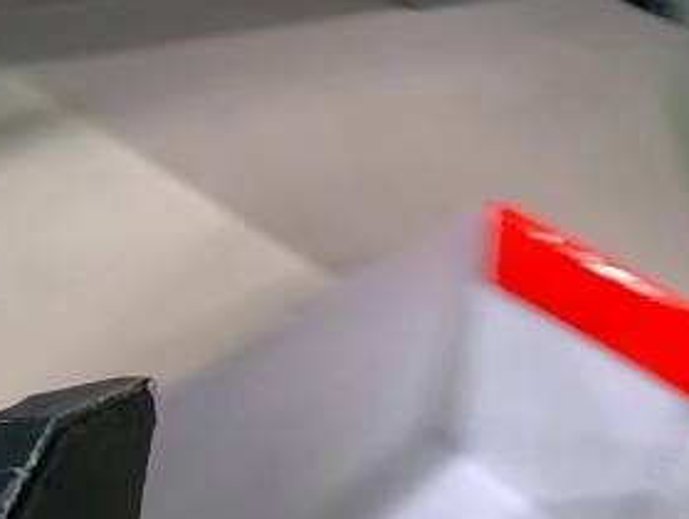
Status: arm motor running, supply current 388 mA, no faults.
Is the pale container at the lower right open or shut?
Open at the top
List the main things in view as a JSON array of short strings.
["white box with a red strip", "black gripper finger", "beige surface"]
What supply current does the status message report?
388 mA
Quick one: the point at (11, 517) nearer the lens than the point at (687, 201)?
Yes.
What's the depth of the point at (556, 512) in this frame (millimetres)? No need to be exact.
About 268 mm.
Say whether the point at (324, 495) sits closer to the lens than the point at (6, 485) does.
No.
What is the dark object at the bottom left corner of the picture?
It looks like a black finger of the gripper.
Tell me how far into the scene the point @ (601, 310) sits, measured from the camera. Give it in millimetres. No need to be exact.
About 243 mm.
